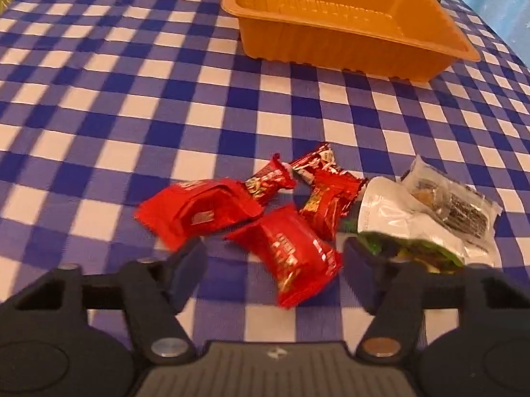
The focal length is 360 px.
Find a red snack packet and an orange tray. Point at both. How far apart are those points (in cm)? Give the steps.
Red snack packet: pixel (303, 263), depth ≈ 18.3 cm
Orange tray: pixel (303, 7), depth ≈ 45.5 cm
Difference across the image ≈ 25.5 cm
Depth difference = 45.5 - 18.3 = 27.2 cm
Straight-line distance = √(difference across the image² + depth difference²) = √(25.5² + 27.2²) = 37.3 cm
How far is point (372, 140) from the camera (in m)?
0.308
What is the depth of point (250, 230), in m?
0.203
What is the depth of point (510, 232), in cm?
26.2
